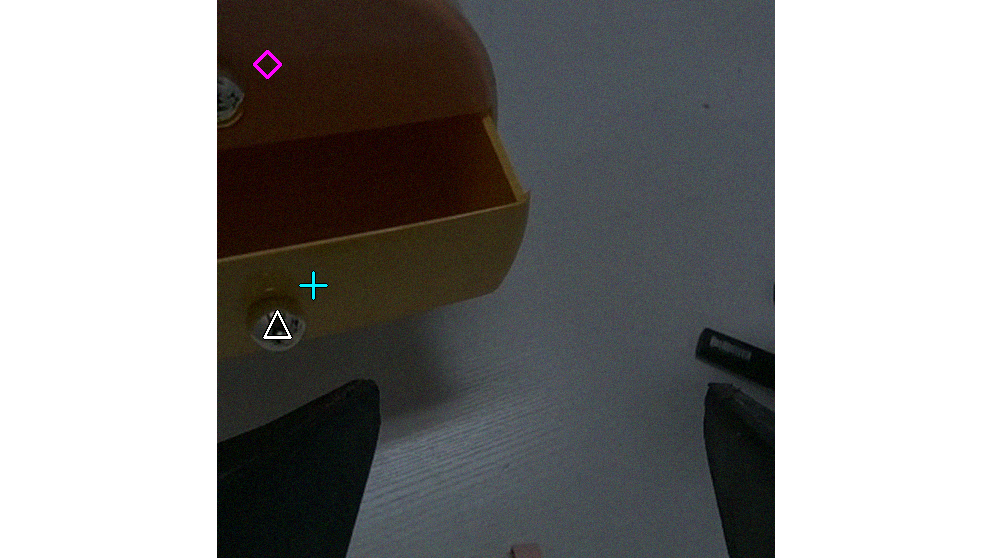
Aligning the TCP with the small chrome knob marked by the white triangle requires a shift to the left.
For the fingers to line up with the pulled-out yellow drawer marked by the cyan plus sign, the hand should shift 10cm to the left.
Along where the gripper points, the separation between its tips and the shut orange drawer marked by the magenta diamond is 11cm.
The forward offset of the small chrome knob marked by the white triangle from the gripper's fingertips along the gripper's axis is 7cm.
